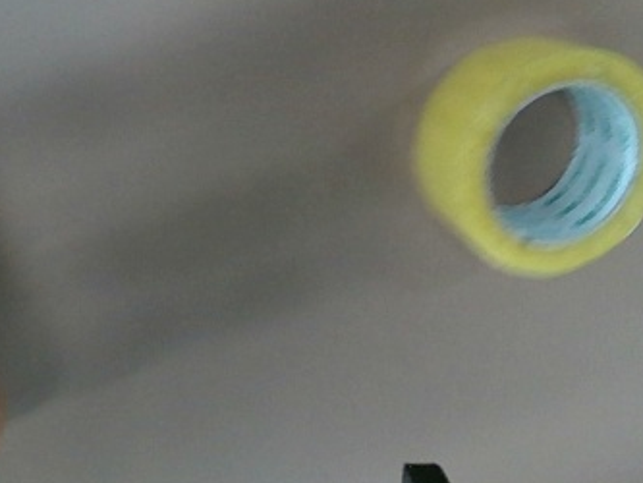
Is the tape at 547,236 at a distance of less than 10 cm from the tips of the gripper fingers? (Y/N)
N
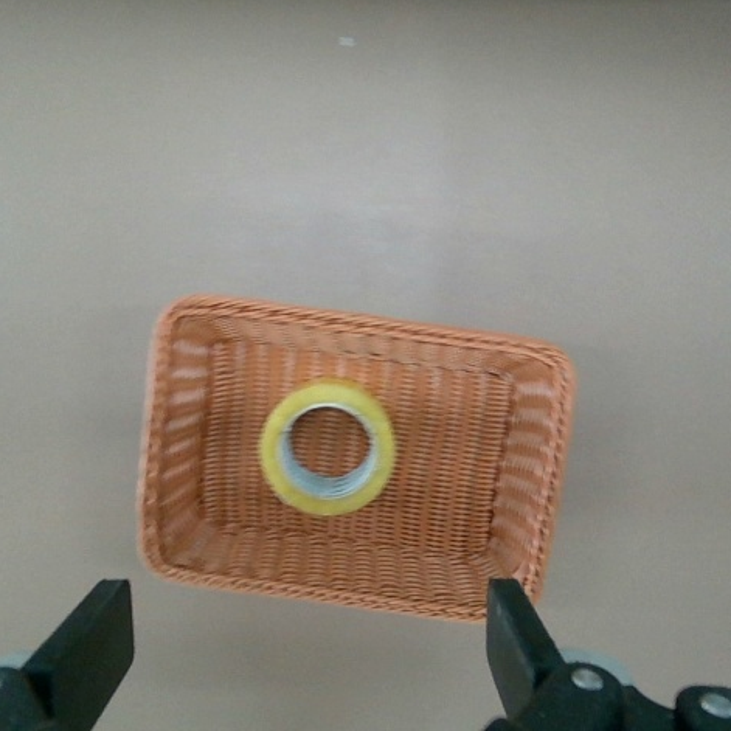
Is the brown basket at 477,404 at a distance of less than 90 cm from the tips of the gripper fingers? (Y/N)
Y
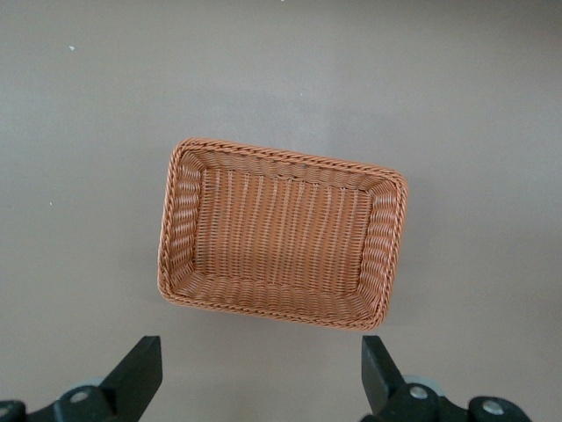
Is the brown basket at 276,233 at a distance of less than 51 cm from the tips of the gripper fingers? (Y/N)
Y
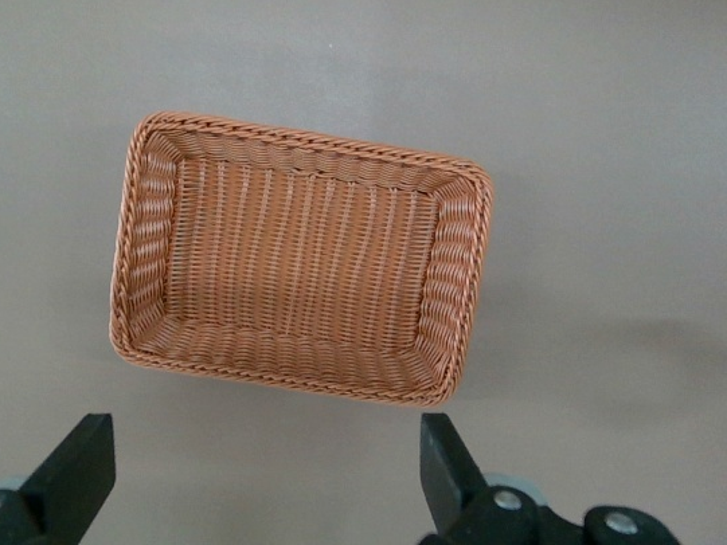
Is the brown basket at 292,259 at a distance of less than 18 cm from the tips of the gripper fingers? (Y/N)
N
